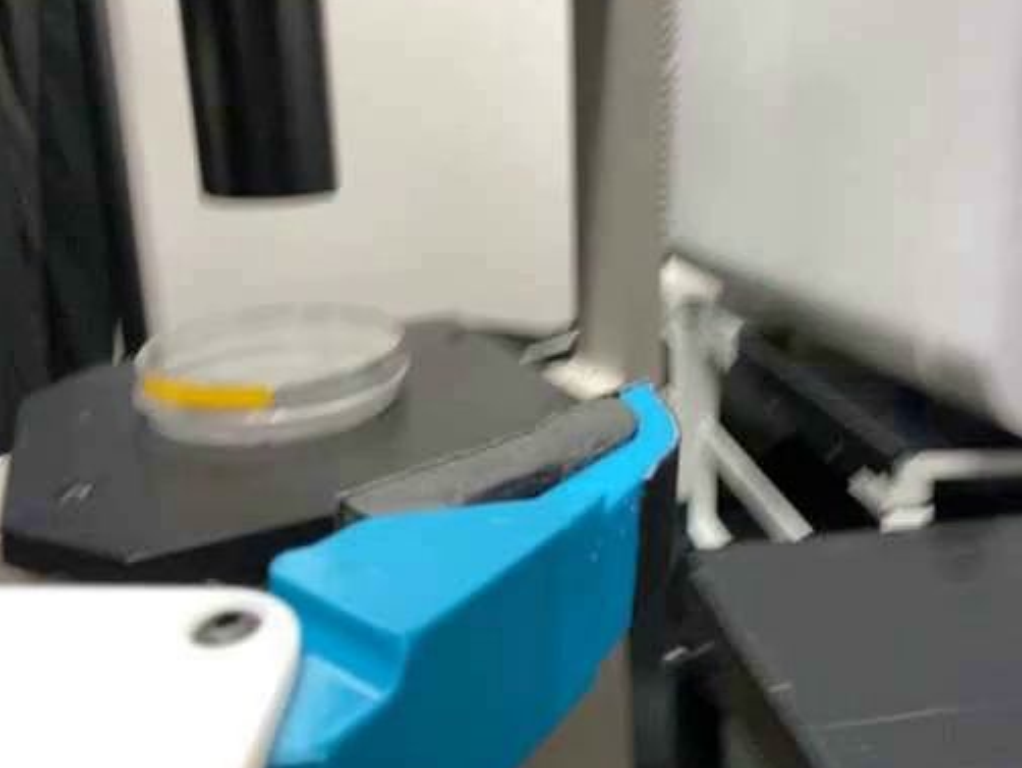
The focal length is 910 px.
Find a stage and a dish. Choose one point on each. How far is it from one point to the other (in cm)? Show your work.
Stage: at (129, 496), depth ≈ 26.3 cm
Dish: at (302, 384), depth ≈ 30.1 cm
Offset in the image plane ≈ 4.9 cm
Depth offset = 30.1 − 26.3 = 3.8 cm
Total distance = √(offset in the image plane² + depth offset²) = √(4.9² + 3.8²) = 6.2 cm
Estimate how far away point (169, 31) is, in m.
1.022
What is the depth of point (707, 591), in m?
0.246
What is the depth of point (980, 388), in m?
0.340
